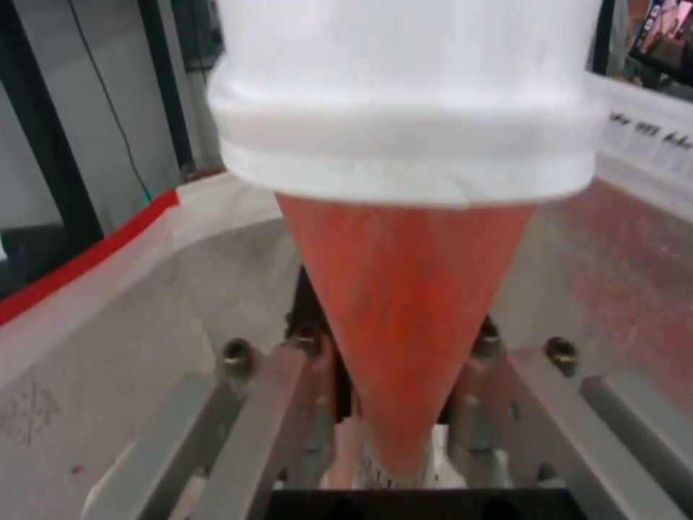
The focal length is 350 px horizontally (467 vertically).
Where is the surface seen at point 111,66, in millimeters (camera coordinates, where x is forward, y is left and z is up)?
(858, 577, 354)

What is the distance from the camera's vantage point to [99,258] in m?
0.174

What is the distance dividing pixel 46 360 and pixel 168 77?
1104 millimetres

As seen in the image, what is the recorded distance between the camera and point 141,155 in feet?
3.157

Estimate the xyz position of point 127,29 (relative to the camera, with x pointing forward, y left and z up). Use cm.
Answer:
(91.6, 57.4, 44.9)

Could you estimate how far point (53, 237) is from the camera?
567 mm

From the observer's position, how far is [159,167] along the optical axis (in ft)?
3.417

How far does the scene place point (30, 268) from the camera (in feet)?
1.678

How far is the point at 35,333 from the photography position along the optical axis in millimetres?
152

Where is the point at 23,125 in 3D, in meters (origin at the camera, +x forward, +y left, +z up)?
(0.612, 0.563, 0.174)

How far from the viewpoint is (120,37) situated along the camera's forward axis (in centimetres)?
88.8

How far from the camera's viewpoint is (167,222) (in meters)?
0.195

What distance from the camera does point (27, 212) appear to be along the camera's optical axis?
67.2 cm

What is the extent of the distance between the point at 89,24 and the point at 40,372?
0.889 meters
